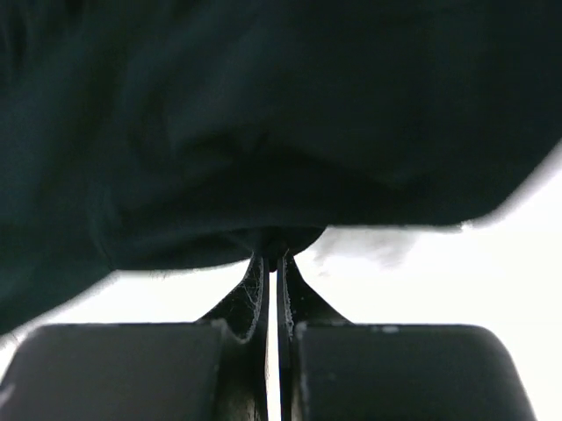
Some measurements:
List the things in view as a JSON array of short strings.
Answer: ["dark cloth", "gripper fingers", "white surface"]
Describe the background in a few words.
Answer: A plain, bright white surface
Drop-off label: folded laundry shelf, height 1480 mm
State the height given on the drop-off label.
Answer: The label gives a height of 1480 mm.
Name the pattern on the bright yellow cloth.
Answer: The cloth is dark, not yellow, and looks plain.
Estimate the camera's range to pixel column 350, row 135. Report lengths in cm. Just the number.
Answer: 15.3
